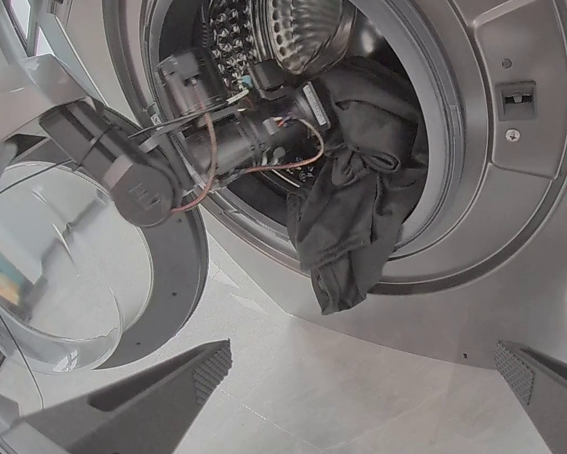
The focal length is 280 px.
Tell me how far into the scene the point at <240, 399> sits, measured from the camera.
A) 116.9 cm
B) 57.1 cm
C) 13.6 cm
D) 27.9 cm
B
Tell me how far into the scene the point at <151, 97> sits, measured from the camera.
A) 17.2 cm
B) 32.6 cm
B
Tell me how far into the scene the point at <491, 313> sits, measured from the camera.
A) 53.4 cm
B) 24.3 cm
B
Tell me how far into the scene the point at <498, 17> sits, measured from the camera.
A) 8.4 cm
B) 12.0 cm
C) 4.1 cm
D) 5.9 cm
A
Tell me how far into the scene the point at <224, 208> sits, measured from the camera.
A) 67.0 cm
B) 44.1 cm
B
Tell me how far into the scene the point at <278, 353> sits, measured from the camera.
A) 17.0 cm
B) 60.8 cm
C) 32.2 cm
B
